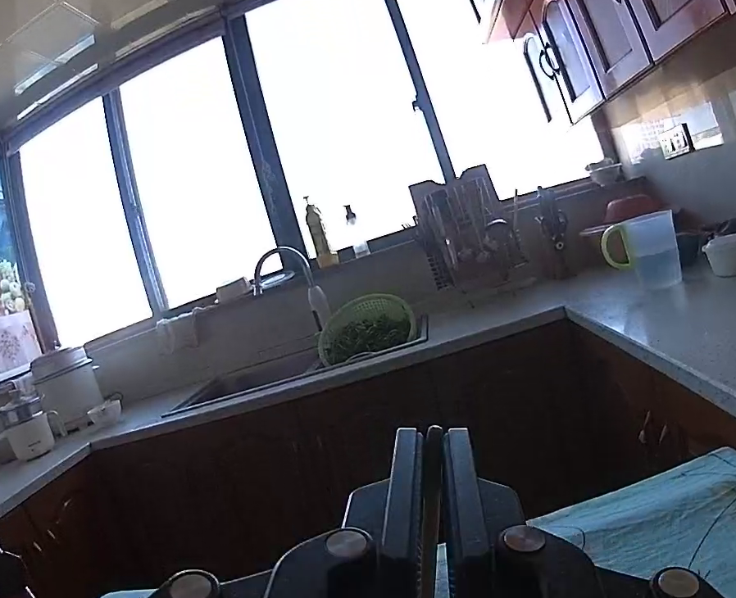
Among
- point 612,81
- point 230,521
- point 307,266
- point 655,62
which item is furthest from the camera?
point 307,266

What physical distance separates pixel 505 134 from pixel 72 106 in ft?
5.95

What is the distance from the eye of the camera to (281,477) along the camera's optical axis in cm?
119.0

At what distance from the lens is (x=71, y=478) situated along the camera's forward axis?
1.13 metres

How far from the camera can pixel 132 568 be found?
1.21 m

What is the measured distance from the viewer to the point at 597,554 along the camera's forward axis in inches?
13.18

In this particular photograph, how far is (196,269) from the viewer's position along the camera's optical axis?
1853mm

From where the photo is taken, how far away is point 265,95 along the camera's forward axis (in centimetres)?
176.8

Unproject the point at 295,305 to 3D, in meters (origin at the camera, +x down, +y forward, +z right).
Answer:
(0.020, 1.664, -0.241)

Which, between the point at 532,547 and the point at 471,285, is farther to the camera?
the point at 471,285

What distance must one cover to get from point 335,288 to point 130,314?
0.91m

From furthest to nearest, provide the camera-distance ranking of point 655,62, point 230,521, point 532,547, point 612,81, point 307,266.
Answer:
point 307,266, point 230,521, point 612,81, point 655,62, point 532,547

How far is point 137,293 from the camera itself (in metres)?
1.89

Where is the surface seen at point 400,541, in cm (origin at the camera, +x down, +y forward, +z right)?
(4.2, 8.1, 0.5)

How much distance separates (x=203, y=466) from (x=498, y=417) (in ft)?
2.48

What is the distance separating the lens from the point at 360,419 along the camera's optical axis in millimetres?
1154

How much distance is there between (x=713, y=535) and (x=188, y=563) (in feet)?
4.50

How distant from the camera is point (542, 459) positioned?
1098mm

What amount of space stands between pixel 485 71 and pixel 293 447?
1.44 m

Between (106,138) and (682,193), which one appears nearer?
(682,193)

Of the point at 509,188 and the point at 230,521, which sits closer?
the point at 230,521

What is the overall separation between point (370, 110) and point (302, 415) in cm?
112.3

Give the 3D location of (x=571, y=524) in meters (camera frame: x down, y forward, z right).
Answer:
(0.200, 0.387, 0.176)
